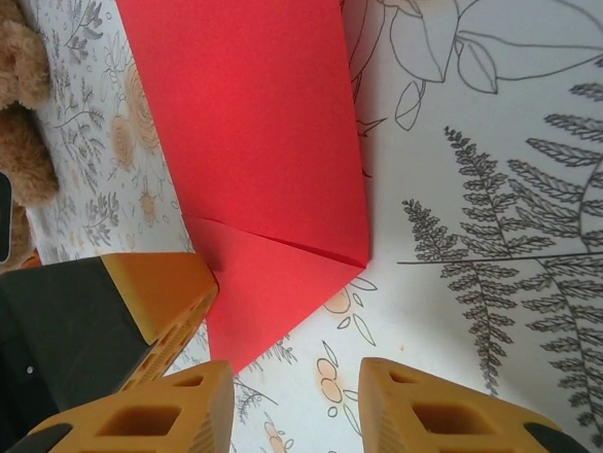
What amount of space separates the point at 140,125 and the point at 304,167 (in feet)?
0.385

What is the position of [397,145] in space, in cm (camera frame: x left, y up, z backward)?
(-2.2, 1.9, -9.4)

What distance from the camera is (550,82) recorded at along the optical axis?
0.069 meters

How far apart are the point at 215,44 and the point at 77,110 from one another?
18.5 cm

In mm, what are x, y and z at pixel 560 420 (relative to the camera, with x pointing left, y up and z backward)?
(-53, -40, -83)

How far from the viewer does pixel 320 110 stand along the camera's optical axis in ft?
0.340

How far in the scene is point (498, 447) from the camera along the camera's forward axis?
5.9 cm

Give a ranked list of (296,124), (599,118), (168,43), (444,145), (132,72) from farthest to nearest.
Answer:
(132,72)
(168,43)
(296,124)
(444,145)
(599,118)

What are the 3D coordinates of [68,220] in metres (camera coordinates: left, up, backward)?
(0.212, 0.005, -0.363)

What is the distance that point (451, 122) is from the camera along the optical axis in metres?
0.083

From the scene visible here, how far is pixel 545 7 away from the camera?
0.219 ft

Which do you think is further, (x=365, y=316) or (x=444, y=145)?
(x=365, y=316)

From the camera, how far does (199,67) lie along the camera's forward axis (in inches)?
5.14

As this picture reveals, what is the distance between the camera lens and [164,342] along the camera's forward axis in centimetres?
14.6

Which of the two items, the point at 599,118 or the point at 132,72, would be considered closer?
the point at 599,118

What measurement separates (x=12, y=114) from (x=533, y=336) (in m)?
0.405

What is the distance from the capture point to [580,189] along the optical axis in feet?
0.229

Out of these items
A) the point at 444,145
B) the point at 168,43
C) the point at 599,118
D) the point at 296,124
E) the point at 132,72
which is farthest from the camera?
the point at 132,72

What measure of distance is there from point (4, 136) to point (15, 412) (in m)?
0.289

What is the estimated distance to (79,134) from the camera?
271 mm

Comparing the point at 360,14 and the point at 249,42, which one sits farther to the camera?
the point at 249,42

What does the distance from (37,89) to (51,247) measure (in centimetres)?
24.0
